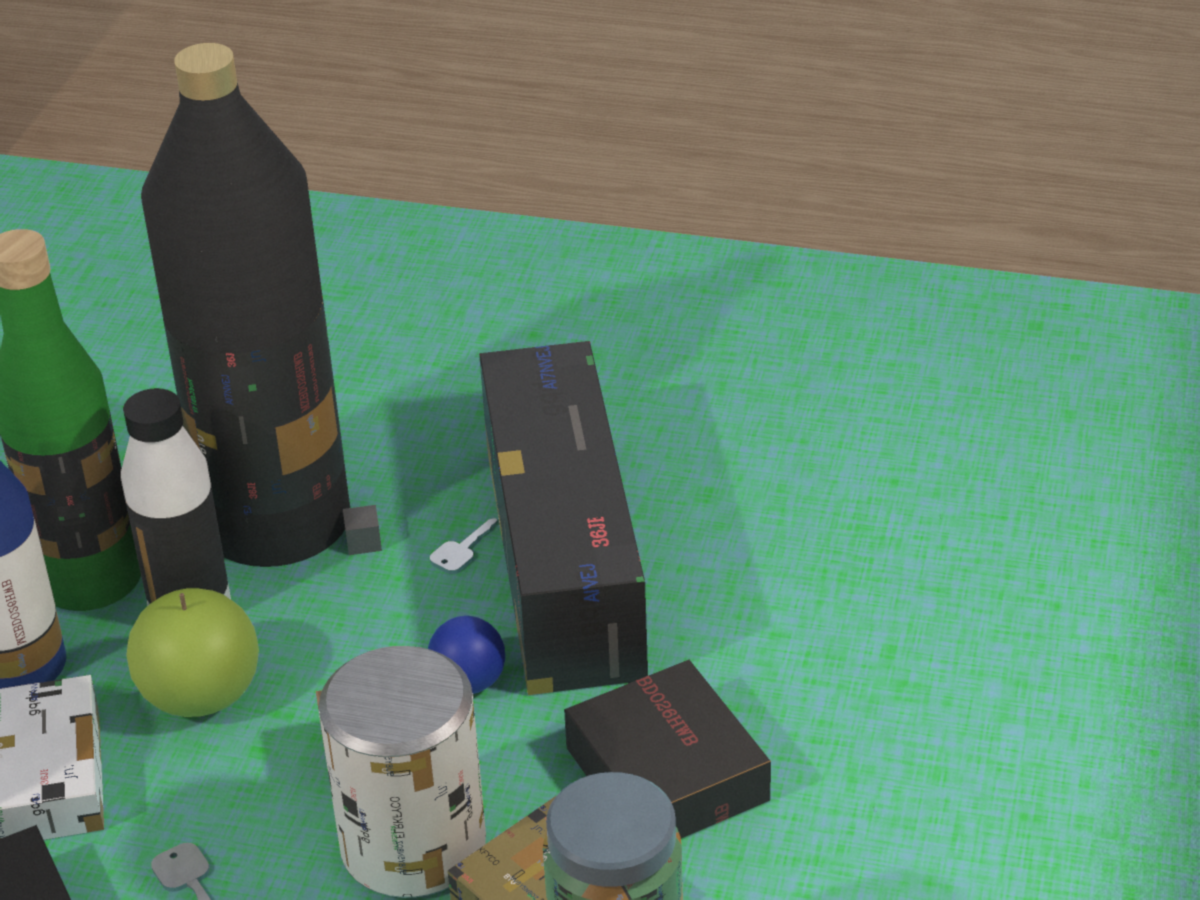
What is the distance between the camera and the box at column 563, row 519?
1.33 m
Please verify whether the lens is less than 2 m from the ball at column 471, row 649.
yes
Who's closer to the camera, the bottle at column 169, row 500 or pixel column 436, row 190?
the bottle at column 169, row 500
Depth estimate for the can at column 403, row 768, please.
1.17 m
Say how far the bottle at column 169, row 500 is from the can at column 403, row 768.
0.24 m
i need the depth for pixel column 362, row 548
1.43 m
